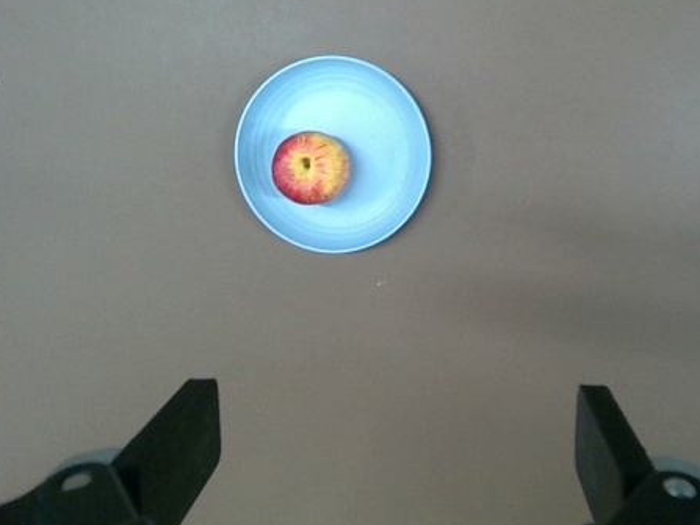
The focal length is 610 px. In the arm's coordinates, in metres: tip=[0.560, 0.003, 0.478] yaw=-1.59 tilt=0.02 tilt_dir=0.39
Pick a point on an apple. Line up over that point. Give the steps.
Apple: at (312, 166)
Where the gripper would land: (431, 216)
Error right in the image ≈ -0.111 m
Error up in the image ≈ 0.057 m
Image right, in the arm's axes = (cos(yaw), sin(yaw)) = (cos(-1.59), sin(-1.59)) = (-0.019, -1.000)
Image up, in the arm's axes = (-sin(yaw), cos(yaw)) = (1.000, -0.019)
Move = error right × image right + error up × image up = -0.111 × (-0.019, -1.000) + 0.057 × (1.000, -0.019) = (0.059, 0.110) m
Target = tip + move = (0.560, 0.003) + (0.059, 0.110) = (0.619, 0.113) m
Length of the move = √(0.059² + 0.110²) = 0.125 m
Lined up already (within 0.02 m)? 0.125 ≥ 0.02, so no
